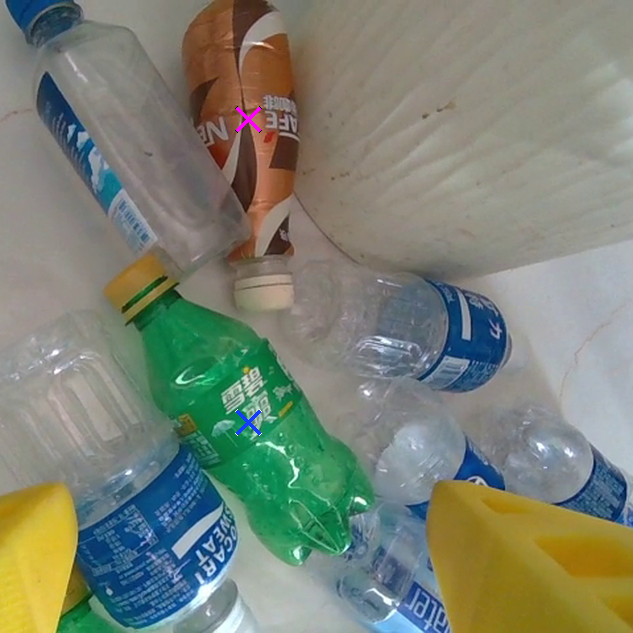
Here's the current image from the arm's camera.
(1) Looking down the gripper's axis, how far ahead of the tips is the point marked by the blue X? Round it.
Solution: 11 cm.
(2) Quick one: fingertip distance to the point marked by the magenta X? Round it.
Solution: 22 cm.
